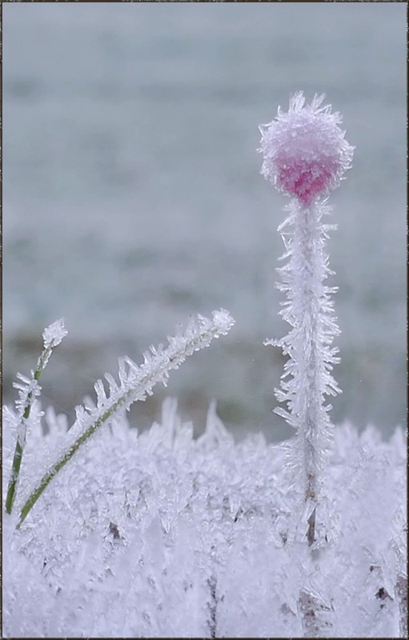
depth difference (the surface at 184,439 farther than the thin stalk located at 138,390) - 54 mm
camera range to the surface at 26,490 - 170 mm
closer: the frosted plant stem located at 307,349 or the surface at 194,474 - The frosted plant stem located at 307,349
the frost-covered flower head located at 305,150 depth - 158 mm
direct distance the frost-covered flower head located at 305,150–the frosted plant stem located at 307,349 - 28 mm
